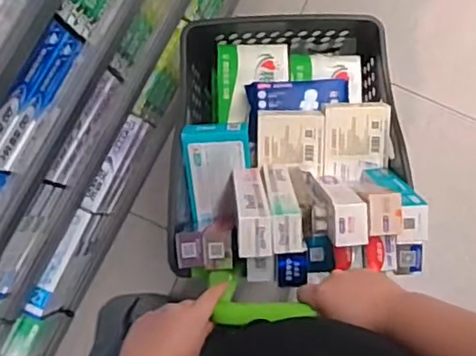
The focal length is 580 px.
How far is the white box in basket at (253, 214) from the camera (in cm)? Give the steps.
Edges: (249, 168), (255, 259)
True span ≈ 13.5 cm
Apparent span = √((255 − 249)² + (259 − 168)²) = 91 px
Distance = focal length × true span ÷ apparent span = 580 × 13.5 ÷ 91 = 86.0 cm
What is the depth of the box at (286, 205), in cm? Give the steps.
Edges: (277, 167), (290, 253)
True span ≈ 13.1 cm
Apparent span = √((290 − 277)² + (253 − 167)²) = 87 px
Distance = focal length × true span ÷ apparent span = 580 × 13.1 ÷ 87 = 87.3 cm
